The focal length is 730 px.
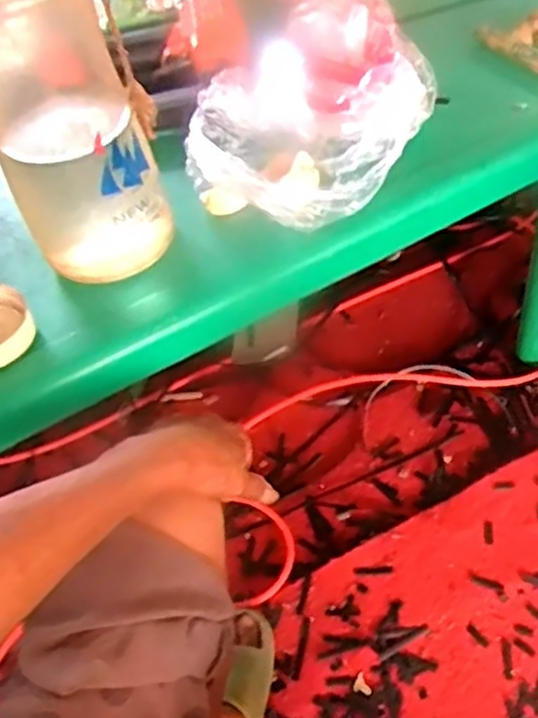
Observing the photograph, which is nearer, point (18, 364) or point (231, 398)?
point (18, 364)

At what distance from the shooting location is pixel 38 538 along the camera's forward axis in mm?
379

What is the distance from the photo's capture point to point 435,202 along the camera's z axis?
61.0 cm

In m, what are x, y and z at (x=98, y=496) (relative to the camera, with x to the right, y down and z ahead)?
(-0.096, 0.079, 0.424)

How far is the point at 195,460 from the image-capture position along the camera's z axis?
48.0 centimetres

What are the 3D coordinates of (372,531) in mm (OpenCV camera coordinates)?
(135, 226, 940)

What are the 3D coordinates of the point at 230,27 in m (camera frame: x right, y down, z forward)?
(-0.035, -0.319, 0.734)

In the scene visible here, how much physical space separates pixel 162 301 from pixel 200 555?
0.626ft

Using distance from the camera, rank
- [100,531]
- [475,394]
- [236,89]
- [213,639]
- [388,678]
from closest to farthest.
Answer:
[100,531] < [213,639] < [236,89] < [388,678] < [475,394]

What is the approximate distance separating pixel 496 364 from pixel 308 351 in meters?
0.292

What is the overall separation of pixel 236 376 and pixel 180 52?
1.760 ft

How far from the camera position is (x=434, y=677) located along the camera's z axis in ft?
2.671

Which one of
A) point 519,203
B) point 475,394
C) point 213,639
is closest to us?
point 213,639

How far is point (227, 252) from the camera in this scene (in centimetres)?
59.5

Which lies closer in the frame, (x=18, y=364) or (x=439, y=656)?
(x=18, y=364)

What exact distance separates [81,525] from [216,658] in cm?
16.3

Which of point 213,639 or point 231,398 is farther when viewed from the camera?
point 231,398

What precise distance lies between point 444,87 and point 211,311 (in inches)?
12.60

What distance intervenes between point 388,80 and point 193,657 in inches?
18.19

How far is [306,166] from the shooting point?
0.597m

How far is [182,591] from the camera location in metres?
0.478

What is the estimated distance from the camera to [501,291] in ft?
3.975

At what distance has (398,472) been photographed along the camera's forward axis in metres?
1.000
